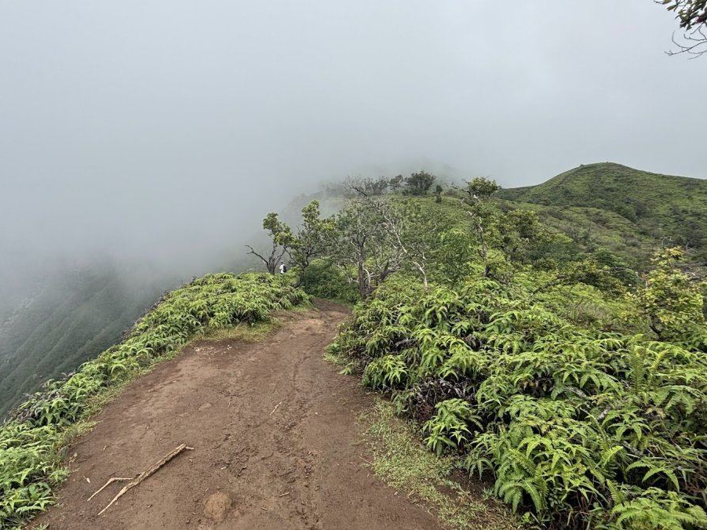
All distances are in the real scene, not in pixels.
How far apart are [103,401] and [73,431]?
1249mm

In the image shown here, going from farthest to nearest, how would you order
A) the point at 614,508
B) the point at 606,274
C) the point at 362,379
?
the point at 606,274 → the point at 362,379 → the point at 614,508

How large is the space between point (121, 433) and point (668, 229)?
5346cm

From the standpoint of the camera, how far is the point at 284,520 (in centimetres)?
508

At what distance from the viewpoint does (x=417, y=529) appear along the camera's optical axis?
4.87m

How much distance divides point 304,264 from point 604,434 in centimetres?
2062

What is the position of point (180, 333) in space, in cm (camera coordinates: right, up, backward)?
(-572, -226, -1204)

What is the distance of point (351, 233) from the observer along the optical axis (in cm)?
2271

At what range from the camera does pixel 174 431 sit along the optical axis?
7.16 metres

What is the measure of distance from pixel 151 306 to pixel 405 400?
52.7 feet

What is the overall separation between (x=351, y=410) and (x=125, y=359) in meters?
6.67

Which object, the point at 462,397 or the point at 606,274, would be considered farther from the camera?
the point at 606,274

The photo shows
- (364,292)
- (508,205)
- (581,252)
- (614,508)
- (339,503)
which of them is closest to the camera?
(614,508)

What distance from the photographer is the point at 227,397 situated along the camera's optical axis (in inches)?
339

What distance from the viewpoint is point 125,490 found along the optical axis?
18.0 ft

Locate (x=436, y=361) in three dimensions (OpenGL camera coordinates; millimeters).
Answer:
(1597, -1907, -7863)

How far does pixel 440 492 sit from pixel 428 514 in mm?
454

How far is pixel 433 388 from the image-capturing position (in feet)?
24.4

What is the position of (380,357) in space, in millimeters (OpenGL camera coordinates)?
(583, -2216, -9289)

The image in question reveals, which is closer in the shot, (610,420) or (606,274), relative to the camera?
(610,420)

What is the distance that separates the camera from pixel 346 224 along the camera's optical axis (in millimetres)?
23160

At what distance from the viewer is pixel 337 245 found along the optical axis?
23970mm

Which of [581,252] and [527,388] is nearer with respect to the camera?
[527,388]
